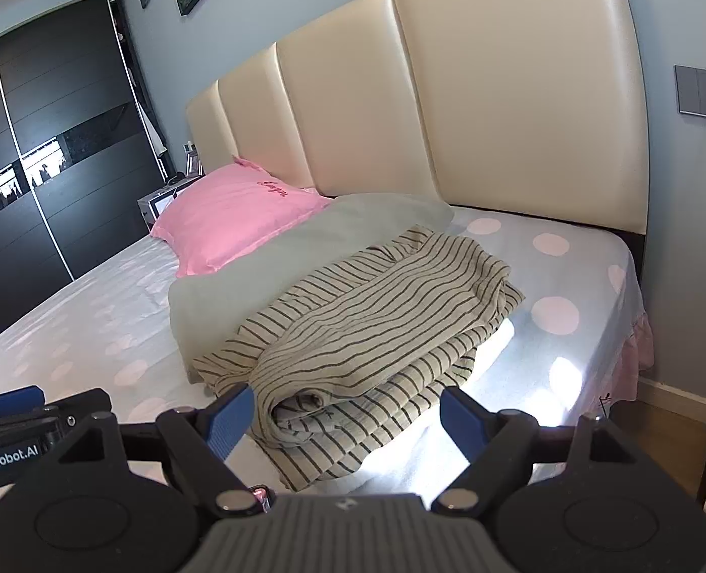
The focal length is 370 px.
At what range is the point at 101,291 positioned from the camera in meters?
1.016

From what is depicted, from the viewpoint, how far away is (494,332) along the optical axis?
332 millimetres

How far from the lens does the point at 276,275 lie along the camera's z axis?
544 mm

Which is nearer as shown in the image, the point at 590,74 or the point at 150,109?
the point at 590,74

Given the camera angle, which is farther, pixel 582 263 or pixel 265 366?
pixel 582 263

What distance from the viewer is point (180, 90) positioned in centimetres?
152.5

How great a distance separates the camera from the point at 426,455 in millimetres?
301

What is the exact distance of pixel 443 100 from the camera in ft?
2.024

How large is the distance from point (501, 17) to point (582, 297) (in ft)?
1.439

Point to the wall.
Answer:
(699, 202)

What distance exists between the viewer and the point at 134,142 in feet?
6.347

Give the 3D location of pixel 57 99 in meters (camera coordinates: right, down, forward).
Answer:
(-1.763, -1.144, 1.519)

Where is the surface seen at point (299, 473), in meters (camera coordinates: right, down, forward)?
(-0.037, 0.130, 0.237)

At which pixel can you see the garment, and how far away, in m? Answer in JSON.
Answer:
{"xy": [369, 315], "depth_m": 0.331}

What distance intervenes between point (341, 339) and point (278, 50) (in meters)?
0.896

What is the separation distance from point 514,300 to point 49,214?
2.446m

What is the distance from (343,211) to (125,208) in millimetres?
1949

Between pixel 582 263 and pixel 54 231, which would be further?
pixel 54 231

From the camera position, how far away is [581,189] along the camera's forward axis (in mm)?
521
